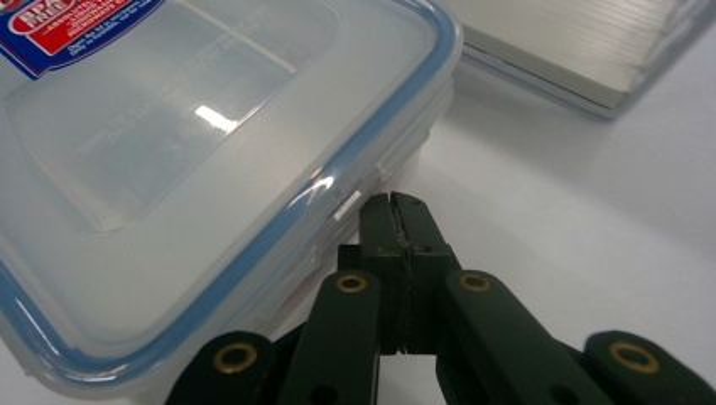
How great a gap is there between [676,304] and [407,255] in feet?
0.369

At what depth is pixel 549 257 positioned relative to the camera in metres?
0.137

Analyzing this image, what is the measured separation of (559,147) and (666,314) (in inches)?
2.83

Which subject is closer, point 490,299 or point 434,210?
point 490,299

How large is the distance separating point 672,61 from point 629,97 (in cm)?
4.7

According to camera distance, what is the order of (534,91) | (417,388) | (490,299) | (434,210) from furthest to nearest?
(534,91)
(434,210)
(417,388)
(490,299)

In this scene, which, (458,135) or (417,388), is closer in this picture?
(417,388)

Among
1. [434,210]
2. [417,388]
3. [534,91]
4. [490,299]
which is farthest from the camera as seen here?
[534,91]

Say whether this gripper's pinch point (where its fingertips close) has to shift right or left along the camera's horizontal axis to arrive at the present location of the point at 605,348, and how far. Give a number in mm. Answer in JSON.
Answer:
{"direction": "right", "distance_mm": 29}

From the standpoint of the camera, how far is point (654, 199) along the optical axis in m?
0.143

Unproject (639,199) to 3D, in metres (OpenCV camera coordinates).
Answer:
(0.111, -0.001, 0.144)

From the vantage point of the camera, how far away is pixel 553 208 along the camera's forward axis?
0.145 metres

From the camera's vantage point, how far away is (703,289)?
0.128 meters

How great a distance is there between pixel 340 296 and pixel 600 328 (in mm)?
107

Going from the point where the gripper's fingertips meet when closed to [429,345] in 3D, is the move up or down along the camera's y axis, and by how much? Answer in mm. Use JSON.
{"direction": "down", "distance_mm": 24}

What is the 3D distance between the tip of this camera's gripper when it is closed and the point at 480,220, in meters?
0.051

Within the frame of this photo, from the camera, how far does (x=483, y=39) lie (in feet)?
0.549

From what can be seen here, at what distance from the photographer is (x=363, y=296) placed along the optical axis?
0.223ft

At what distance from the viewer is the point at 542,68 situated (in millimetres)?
160

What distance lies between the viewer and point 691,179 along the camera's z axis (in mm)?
146

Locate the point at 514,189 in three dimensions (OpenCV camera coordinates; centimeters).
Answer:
(6.4, -0.5, 14.9)

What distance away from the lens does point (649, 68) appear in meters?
0.151

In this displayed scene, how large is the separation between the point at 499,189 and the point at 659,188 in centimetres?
6.3

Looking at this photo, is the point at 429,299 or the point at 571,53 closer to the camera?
the point at 429,299

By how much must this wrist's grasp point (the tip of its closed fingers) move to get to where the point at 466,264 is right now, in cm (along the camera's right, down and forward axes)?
(3.2, 1.7, 2.6)

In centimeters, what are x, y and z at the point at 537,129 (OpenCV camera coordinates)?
(7.9, -3.2, 16.0)
